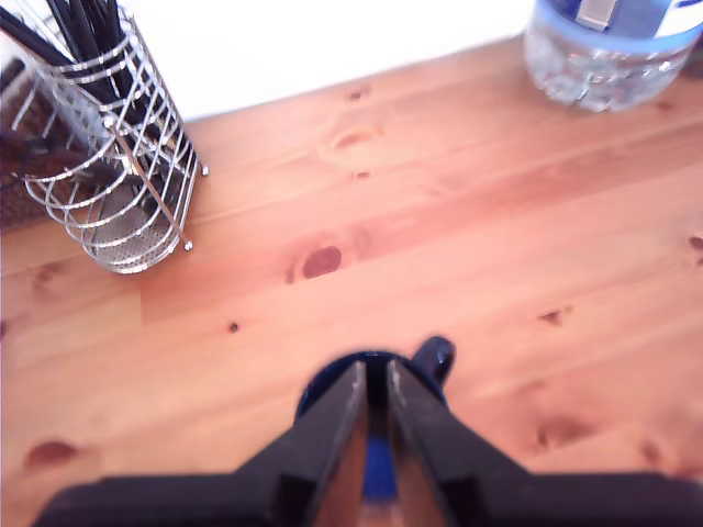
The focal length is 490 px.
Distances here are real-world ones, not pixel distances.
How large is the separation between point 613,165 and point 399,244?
0.712 ft

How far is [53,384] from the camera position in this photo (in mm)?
385

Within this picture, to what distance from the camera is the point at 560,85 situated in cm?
49.4

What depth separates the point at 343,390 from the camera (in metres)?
0.109

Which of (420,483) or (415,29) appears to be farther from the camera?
(415,29)

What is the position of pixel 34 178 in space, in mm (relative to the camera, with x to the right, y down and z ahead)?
(-209, -59, 325)

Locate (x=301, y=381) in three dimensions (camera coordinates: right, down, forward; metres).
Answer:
(-0.040, 0.085, 0.372)

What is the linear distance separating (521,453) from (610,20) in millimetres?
356

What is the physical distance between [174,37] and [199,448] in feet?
1.182

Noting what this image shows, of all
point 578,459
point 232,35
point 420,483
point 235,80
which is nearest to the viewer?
point 420,483

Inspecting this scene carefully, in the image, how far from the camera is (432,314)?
39.4cm

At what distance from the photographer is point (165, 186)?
16.22 inches

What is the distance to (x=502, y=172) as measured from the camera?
0.468m

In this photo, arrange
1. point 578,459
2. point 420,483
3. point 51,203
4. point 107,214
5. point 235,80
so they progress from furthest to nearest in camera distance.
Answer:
point 235,80, point 107,214, point 51,203, point 578,459, point 420,483

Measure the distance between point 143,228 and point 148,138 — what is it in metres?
0.081

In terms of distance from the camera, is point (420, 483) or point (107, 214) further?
point (107, 214)

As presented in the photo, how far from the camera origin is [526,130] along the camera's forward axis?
496 mm

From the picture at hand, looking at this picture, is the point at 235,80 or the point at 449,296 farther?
the point at 235,80

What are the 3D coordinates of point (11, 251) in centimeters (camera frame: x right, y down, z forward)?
(-31.7, -1.5, 46.0)

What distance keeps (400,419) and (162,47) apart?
472mm

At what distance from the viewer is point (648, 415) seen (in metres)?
0.341

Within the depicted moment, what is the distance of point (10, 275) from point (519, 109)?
1.677ft

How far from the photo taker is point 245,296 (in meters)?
0.415
